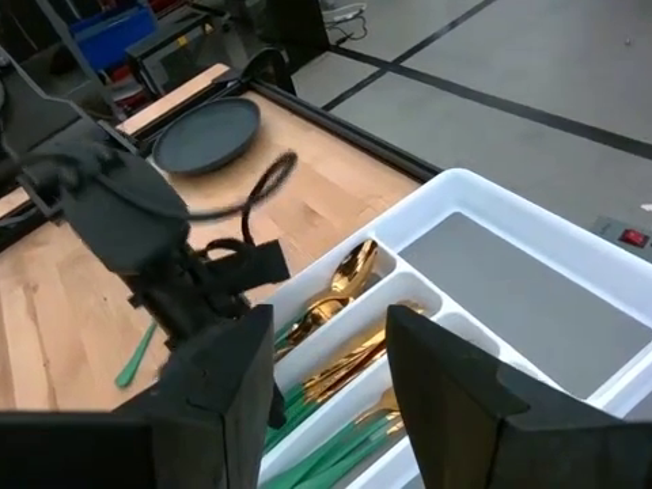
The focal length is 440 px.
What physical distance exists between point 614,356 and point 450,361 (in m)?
0.36

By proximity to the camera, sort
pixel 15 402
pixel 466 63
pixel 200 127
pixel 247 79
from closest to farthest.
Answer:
pixel 15 402
pixel 200 127
pixel 247 79
pixel 466 63

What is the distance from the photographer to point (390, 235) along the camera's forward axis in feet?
1.53

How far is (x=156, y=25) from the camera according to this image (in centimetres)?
256.7

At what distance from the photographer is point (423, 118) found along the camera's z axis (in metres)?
2.00

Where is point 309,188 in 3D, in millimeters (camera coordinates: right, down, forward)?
(-24, -76, 594)

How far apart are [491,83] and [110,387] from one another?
80.99 inches

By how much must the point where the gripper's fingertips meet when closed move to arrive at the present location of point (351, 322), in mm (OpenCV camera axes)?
(21, 53, 297)

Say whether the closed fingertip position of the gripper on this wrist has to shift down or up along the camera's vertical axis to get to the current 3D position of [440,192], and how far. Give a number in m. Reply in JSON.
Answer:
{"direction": "up", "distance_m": 0.075}

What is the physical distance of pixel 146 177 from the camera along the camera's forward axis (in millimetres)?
259

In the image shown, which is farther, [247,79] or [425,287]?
[247,79]

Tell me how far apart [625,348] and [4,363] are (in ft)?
2.20

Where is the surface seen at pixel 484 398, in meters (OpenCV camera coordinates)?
(0.023, 0.023, 0.066)

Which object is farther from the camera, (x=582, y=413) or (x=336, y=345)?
(x=336, y=345)

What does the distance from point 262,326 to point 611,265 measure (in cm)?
38.2

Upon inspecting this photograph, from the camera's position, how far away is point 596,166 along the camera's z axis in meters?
1.57

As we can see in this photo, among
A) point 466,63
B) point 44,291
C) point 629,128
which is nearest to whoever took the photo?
point 44,291

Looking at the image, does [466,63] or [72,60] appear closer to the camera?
[466,63]

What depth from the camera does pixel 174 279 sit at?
0.31 metres

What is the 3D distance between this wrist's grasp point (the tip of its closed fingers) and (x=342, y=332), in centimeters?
30.3

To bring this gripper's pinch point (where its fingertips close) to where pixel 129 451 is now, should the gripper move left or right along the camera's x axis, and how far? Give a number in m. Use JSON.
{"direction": "left", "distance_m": 0.017}

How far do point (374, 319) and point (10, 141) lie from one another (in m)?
0.33

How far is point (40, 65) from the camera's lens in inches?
110.94

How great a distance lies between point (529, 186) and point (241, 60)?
70.41 inches

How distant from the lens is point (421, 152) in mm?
1842

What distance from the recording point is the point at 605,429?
45mm

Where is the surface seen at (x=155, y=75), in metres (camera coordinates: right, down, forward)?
(-0.876, -0.869, 2.187)
